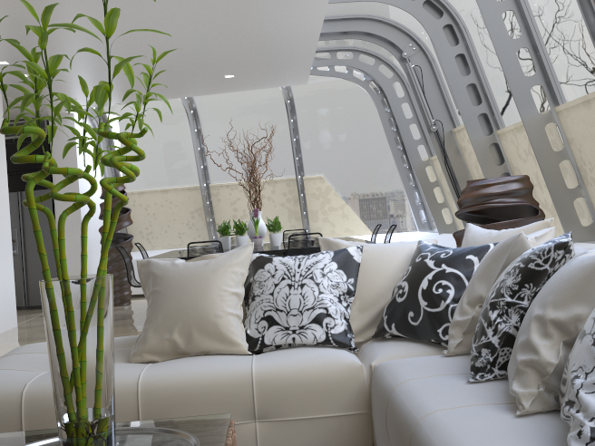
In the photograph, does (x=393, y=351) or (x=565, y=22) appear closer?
(x=393, y=351)

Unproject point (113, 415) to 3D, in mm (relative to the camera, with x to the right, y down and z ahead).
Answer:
(-516, 541, 2287)

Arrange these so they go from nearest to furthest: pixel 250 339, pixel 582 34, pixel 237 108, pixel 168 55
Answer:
pixel 250 339
pixel 582 34
pixel 168 55
pixel 237 108

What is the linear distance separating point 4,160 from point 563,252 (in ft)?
28.7

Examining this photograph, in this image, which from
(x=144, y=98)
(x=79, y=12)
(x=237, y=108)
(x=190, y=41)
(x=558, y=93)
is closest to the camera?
(x=144, y=98)

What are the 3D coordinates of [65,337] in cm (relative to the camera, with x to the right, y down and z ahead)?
(-63, 31, 220)

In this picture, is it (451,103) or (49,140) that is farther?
(451,103)

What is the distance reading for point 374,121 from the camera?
39.9ft

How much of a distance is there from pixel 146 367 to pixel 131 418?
0.89 ft

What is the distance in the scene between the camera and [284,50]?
342 inches

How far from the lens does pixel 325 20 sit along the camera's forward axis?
8832mm

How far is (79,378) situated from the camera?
7.25 feet

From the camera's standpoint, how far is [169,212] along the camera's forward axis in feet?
43.2

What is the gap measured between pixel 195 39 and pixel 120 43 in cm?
73

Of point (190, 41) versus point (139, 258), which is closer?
point (190, 41)

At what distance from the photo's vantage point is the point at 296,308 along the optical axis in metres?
3.58

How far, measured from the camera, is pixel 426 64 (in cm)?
887

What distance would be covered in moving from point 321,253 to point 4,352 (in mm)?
5091

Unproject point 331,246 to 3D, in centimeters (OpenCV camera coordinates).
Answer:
(17, 11, 397)

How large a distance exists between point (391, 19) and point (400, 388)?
664 cm

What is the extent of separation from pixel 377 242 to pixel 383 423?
30.6 ft

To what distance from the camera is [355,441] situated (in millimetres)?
3252

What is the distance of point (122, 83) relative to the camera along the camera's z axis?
9966mm
